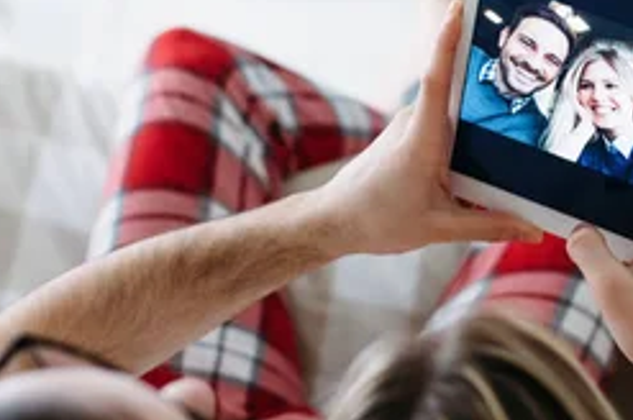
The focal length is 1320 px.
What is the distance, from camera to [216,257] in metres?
1.00

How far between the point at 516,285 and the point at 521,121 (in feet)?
1.68

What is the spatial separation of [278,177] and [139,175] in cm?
18

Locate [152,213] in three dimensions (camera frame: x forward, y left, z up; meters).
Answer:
(1.39, 0.17, 0.00)

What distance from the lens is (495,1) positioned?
882 millimetres

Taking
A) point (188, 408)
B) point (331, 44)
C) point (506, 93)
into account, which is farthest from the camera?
point (331, 44)

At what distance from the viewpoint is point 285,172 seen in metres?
1.56

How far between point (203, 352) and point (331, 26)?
1845 millimetres

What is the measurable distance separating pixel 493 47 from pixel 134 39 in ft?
8.03

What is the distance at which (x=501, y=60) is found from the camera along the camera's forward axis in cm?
90

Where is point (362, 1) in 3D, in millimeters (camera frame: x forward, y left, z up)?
(3366, -117, 521)

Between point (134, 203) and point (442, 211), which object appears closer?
point (442, 211)

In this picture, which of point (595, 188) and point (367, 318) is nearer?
point (595, 188)

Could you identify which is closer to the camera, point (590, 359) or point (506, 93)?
point (506, 93)

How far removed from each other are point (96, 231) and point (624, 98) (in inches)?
27.9

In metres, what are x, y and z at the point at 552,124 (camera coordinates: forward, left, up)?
(0.90, -0.16, 0.06)

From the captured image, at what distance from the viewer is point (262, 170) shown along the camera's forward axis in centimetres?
151

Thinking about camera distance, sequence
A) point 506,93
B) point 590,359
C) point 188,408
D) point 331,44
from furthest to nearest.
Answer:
1. point 331,44
2. point 590,359
3. point 506,93
4. point 188,408

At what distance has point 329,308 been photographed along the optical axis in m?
1.54

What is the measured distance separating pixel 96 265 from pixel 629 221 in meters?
0.38

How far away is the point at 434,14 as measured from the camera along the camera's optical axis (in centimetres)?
198

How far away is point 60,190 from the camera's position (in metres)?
1.63

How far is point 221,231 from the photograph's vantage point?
102cm
